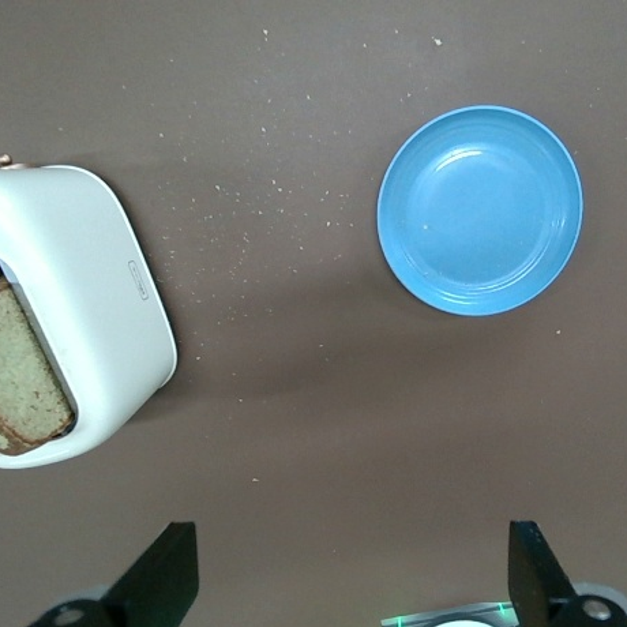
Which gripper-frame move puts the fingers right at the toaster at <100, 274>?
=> Left: 225 mm, up: 86 mm, forward: 270 mm
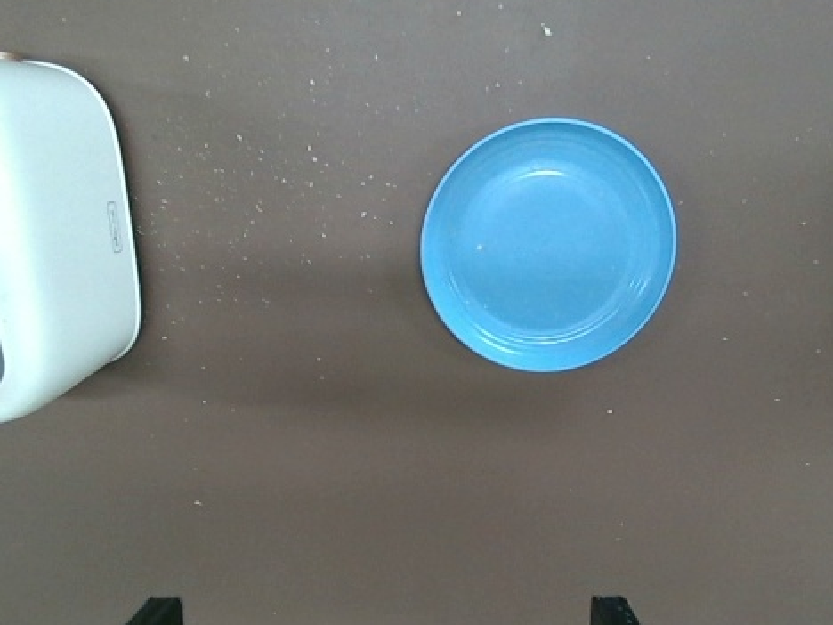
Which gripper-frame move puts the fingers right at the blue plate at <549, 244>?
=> Right: 102 mm, up: 113 mm, forward: 398 mm
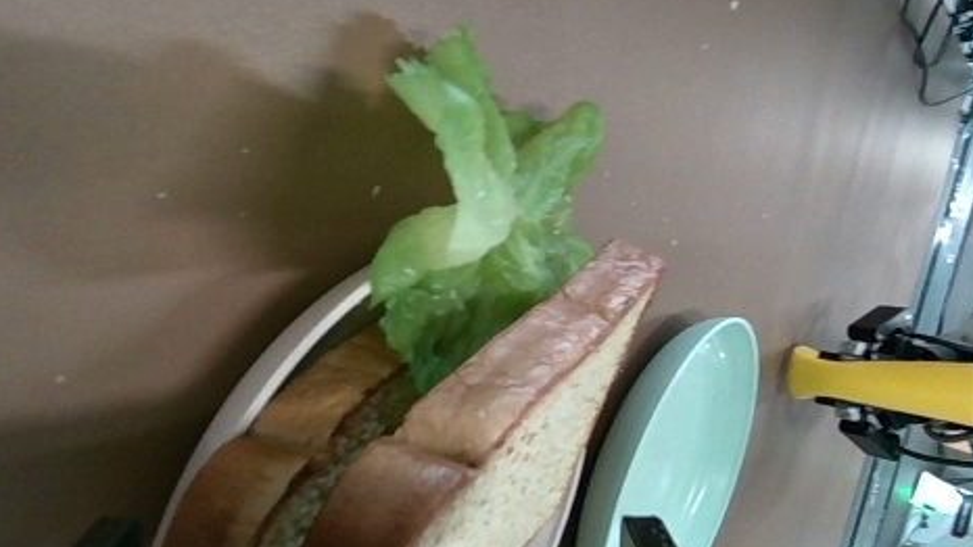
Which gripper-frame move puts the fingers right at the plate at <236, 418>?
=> Left: 35 mm, up: 17 mm, forward: 21 mm
